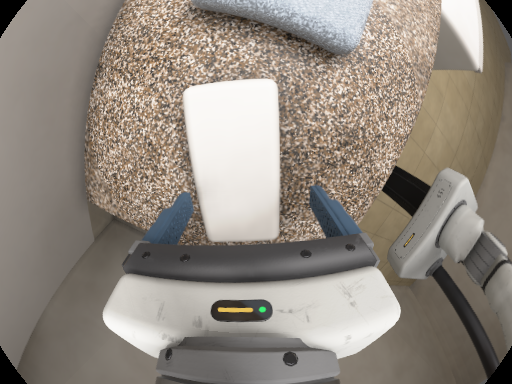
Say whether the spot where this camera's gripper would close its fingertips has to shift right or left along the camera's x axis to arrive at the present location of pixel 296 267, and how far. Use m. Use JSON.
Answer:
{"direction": "right", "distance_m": 0.021}

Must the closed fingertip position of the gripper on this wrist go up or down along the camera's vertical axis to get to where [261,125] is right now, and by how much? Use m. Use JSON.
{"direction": "up", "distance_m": 0.065}

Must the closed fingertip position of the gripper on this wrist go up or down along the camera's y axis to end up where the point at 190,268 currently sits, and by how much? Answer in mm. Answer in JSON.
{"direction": "down", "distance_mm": 24}

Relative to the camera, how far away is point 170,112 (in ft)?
0.571

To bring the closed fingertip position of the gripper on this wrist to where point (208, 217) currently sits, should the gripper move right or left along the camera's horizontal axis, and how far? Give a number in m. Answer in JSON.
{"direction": "left", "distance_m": 0.047}

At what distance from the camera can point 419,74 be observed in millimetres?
141

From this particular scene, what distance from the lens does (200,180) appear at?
0.174 m

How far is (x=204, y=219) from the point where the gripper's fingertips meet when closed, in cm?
6.8

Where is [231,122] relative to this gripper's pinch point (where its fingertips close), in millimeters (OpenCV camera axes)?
(-16, -67, -14)

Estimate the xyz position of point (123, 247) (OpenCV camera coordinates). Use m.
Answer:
(-1.065, 0.446, 1.126)

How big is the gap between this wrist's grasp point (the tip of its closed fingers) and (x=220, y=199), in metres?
0.037

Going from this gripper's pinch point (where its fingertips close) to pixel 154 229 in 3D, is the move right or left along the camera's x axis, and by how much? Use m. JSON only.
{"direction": "left", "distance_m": 0.063}

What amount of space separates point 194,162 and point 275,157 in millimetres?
78

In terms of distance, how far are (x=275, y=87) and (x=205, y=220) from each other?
0.156 m

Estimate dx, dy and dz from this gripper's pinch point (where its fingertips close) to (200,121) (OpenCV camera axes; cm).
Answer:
(-4.5, -6.9, -1.5)

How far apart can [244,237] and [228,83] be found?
0.540 feet

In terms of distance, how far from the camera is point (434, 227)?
288mm

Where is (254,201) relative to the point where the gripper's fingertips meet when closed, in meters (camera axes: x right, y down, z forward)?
(0.004, 0.004, 0.022)

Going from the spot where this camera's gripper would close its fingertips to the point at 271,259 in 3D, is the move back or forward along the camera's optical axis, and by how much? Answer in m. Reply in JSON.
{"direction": "back", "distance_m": 0.096}

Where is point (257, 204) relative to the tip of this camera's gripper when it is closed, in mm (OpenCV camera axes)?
(7, 7, 24)
